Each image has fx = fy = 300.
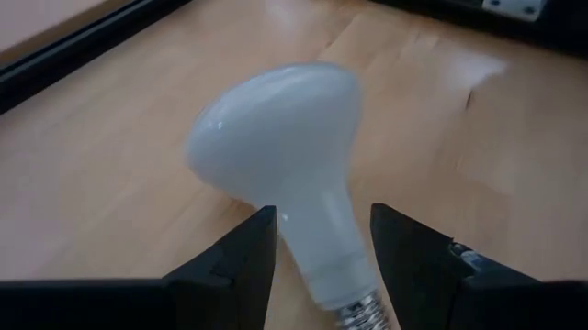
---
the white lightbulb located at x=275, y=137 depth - 12.7 cm
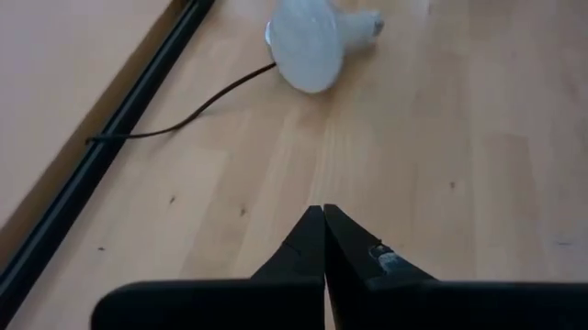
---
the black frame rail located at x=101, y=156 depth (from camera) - 30.4 cm
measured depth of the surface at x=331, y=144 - 27.8 cm
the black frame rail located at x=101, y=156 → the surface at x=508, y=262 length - 37.0 cm
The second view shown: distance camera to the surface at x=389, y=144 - 26.8 cm
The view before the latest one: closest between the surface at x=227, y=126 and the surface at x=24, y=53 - the surface at x=227, y=126
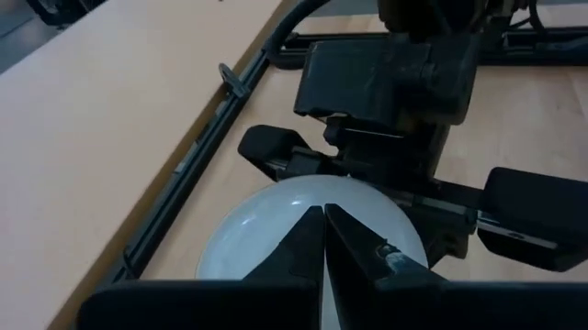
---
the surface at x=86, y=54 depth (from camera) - 73.9 cm
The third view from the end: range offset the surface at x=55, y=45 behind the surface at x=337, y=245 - 11.9 cm
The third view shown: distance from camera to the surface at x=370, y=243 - 7.4 cm
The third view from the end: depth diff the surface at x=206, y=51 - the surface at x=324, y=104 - 12.9 cm
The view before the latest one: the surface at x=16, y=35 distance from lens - 47.8 cm
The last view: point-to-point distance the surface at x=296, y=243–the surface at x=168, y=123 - 48.5 cm
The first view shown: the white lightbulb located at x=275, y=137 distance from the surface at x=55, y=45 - 24.8 cm
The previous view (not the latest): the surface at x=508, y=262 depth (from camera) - 20.3 cm
